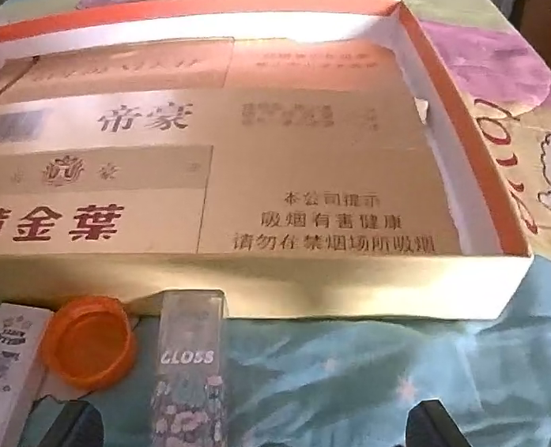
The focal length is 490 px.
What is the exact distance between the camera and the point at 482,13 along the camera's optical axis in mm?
396

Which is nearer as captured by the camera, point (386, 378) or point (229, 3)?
point (386, 378)

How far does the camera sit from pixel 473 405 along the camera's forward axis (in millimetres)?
138

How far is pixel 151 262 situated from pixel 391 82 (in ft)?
0.617

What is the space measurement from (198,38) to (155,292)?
222 millimetres

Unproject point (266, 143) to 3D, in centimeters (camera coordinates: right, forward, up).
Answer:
(-0.4, 22.6, 3.7)

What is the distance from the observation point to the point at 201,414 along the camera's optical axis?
119 mm

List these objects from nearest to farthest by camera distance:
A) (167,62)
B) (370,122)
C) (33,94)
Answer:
(370,122), (33,94), (167,62)

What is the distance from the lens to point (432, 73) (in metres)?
0.242

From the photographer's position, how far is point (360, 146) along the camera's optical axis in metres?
0.225

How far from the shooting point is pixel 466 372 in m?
0.146

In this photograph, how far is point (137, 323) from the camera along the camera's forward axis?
0.161m

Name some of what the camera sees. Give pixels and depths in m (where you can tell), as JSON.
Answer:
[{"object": "wide shallow tray", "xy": [189, 282], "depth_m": 0.148}, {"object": "clear floral box", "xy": [189, 424]}]

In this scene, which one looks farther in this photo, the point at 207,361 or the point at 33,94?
the point at 33,94

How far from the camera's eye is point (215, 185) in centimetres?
20.7

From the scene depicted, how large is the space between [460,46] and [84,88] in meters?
0.261

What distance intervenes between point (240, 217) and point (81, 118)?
4.57 inches

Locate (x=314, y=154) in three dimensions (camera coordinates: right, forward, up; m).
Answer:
(0.018, 0.221, 0.032)
